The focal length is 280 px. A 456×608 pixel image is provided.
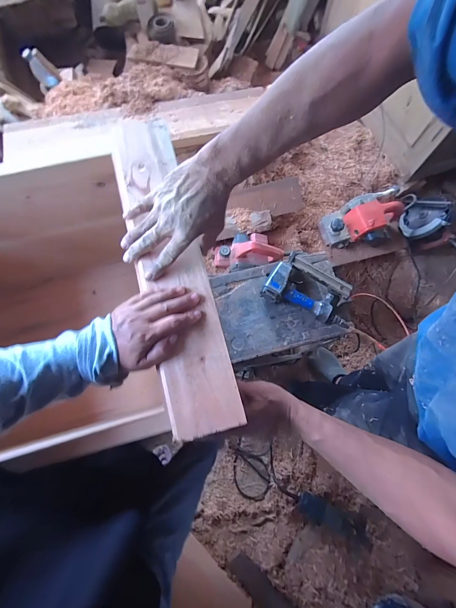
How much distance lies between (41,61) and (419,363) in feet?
6.215

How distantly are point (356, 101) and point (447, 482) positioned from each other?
1.350 feet

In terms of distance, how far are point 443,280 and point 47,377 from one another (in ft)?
5.058

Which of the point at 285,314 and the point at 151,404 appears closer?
the point at 151,404

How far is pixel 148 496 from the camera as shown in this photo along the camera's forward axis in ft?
1.445

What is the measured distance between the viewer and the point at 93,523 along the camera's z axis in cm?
37.0

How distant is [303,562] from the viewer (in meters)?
1.061

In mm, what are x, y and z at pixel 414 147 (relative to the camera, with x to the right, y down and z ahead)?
(808, -679, 1216)

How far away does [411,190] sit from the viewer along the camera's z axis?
138.8 cm

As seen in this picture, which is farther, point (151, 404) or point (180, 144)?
point (180, 144)

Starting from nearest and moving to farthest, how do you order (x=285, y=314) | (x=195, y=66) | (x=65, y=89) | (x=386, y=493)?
(x=386, y=493) < (x=285, y=314) < (x=65, y=89) < (x=195, y=66)

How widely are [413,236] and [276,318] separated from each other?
35.99 inches

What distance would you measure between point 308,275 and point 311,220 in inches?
19.77

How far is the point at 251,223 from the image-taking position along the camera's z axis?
1088 mm

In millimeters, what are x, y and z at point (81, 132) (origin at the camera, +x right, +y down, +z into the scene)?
(-557, -651, 1063)

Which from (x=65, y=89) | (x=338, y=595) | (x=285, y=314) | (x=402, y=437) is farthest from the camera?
(x=65, y=89)

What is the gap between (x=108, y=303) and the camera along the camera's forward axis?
2.686 ft

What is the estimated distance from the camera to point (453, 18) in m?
0.210

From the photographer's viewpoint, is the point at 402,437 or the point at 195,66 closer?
the point at 402,437

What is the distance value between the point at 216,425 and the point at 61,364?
0.649 feet

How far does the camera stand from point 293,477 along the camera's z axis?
113.1 cm

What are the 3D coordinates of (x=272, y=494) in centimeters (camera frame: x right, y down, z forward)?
(17.9, 76.5, 112.5)

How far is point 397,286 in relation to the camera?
4.347 feet
